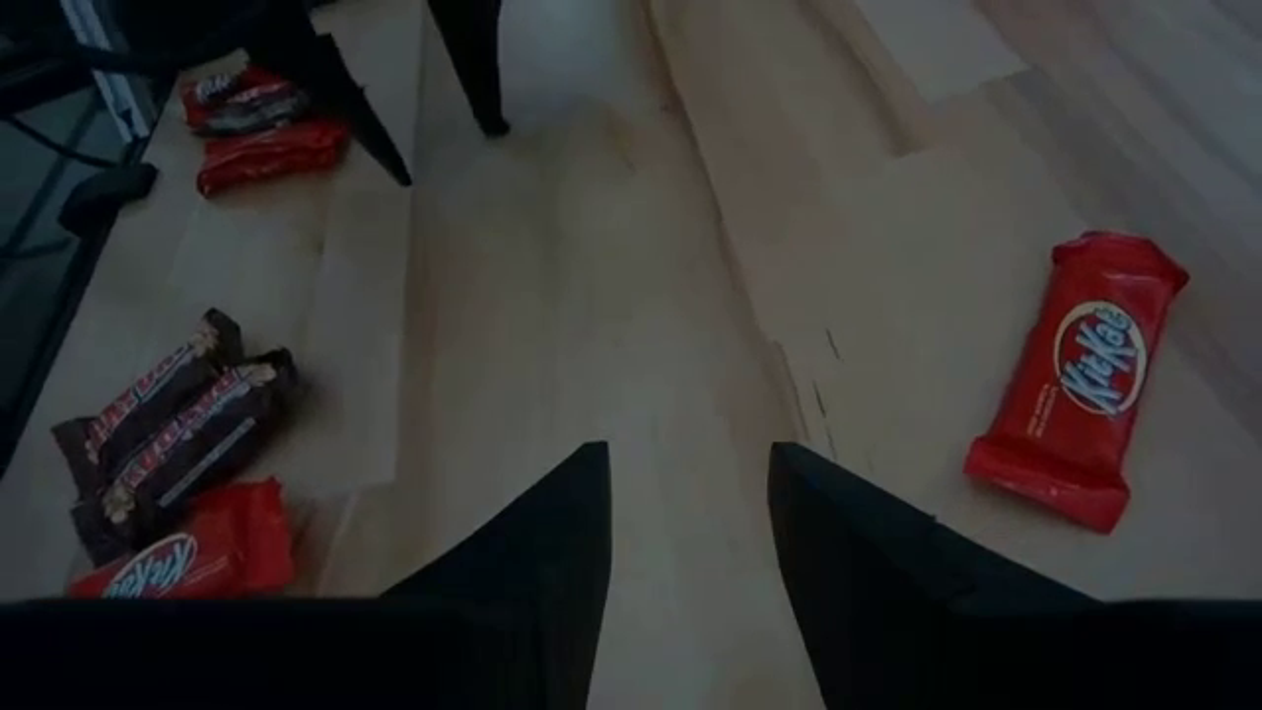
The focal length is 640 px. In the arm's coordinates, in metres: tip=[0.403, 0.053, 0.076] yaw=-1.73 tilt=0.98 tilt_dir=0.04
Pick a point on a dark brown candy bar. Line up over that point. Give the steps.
Dark brown candy bar: at (99, 440)
Going straight down, the gripper lands at: (762, 590)
Offset right in the image ≈ -0.255 m
Offset up in the image ≈ 0.069 m
Image right, in the arm's axes = (cos(yaw), sin(yaw)) = (cos(-1.73), sin(-1.73)) = (-0.159, -0.987)
Image up, in the arm's axes = (-sin(yaw), cos(yaw)) = (0.987, -0.159)
Move = offset right * image right + offset up * image up = -0.255 * (-0.159, -0.987) + 0.069 * (0.987, -0.159) = (0.109, 0.241) m
Target = tip + move = (0.403, 0.053) + (0.109, 0.241) = (0.512, 0.294) m
Length of the move = sqrt(0.109^2 + 0.241^2) = 0.265 m
Lined up already (within 0.02 m)? 0.265 >= 0.02, so no
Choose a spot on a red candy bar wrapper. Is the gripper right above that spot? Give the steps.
Red candy bar wrapper: at (1050, 452)
Going straight down, the gripper lands at: (762, 590)
Offset right in the image ≈ 0.079 m
Offset up in the image ≈ 0.029 m
Image right, in the arm's axes = (cos(yaw), sin(yaw)) = (cos(-1.73), sin(-1.73)) = (-0.159, -0.987)
Image up, in the arm's axes = (-sin(yaw), cos(yaw)) = (0.987, -0.159)
Move = offset right * image right + offset up * image up = 0.079 * (-0.159, -0.987) + 0.029 * (0.987, -0.159) = (0.016, -0.083) m
Target = tip + move = (0.403, 0.053) + (0.016, -0.083) = (0.419, -0.030) m
Length of the move = sqrt(0.016^2 + (-0.083)^2) = 0.085 m
Lined up (within 0.02 m)? 0.085 >= 0.02, so no
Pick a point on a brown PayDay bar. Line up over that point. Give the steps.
Brown PayDay bar: at (211, 436)
Going straight down, the gripper lands at: (762, 590)
Offset right in the image ≈ -0.196 m
Offset up in the image ≈ 0.063 m
Image right, in the arm's axes = (cos(yaw), sin(yaw)) = (cos(-1.73), sin(-1.73)) = (-0.159, -0.987)
Image up, in the arm's axes = (-sin(yaw), cos(yaw)) = (0.987, -0.159)
Move = offset right * image right + offset up * image up = -0.196 * (-0.159, -0.987) + 0.063 * (0.987, -0.159) = (0.093, 0.183) m
Target = tip + move = (0.403, 0.053) + (0.093, 0.183) = (0.496, 0.236) m
Length of the move = sqrt(0.093^2 + 0.183^2) = 0.205 m
Lined up already (within 0.02 m)? 0.205 >= 0.02, so no
